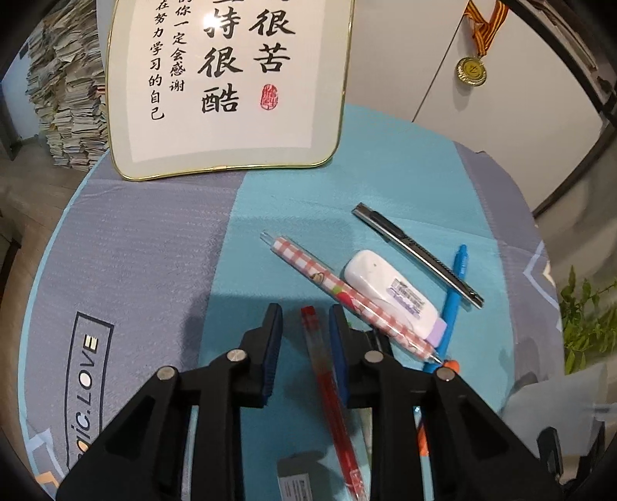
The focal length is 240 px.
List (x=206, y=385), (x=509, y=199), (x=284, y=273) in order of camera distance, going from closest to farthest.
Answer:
(x=206, y=385)
(x=284, y=273)
(x=509, y=199)

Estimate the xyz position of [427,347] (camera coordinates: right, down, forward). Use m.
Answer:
(0.069, 0.057, 0.119)

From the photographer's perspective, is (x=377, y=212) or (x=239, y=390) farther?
(x=377, y=212)

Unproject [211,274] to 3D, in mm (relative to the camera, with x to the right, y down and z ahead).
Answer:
(-59, 14, 134)

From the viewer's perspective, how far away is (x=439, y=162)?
0.782 feet

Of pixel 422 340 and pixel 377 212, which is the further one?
pixel 377 212

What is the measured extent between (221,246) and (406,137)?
0.24m

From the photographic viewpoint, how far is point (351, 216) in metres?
0.17

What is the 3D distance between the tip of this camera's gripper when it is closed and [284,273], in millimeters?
29

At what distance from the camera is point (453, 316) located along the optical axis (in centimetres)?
13.9

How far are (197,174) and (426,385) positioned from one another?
197mm

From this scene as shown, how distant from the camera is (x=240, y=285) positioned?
13.4 cm

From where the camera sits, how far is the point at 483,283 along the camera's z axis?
0.17m

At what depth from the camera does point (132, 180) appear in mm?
150

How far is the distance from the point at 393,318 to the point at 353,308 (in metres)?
0.02

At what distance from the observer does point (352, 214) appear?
0.17 meters

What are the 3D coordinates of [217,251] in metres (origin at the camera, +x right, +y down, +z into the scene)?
(-0.058, 0.000, 0.141)

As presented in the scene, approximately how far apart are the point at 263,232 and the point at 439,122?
488 millimetres

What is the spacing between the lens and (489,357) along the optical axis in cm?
13.5

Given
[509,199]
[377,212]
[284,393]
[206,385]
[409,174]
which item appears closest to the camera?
[206,385]

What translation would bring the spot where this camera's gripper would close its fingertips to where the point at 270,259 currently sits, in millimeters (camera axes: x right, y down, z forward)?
(-24, -30, 15)

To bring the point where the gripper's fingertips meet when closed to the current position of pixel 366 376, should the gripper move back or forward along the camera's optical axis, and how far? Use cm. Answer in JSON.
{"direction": "back", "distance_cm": 5.8}

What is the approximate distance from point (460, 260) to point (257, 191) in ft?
0.55

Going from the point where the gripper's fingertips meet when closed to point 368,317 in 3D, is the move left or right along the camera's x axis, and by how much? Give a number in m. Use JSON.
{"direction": "right", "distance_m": 0.033}

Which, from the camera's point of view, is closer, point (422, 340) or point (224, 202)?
point (422, 340)

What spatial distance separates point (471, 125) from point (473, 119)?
0.01m

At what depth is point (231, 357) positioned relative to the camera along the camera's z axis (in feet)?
0.25
